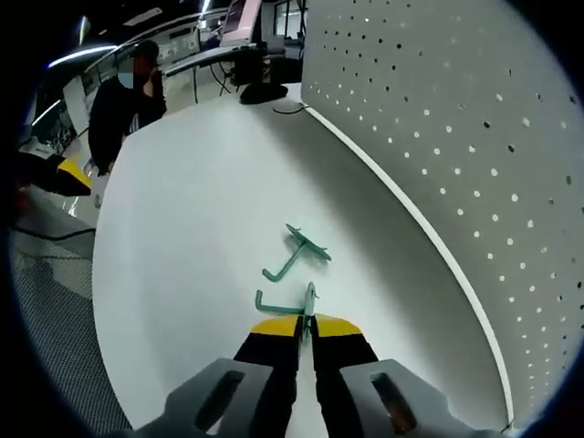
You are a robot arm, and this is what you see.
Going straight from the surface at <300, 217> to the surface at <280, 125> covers 177 millimetres.
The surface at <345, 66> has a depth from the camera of 176 millimetres.
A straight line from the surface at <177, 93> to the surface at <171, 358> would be 4138 millimetres long.
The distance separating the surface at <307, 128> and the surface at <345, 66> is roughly 114 millimetres.
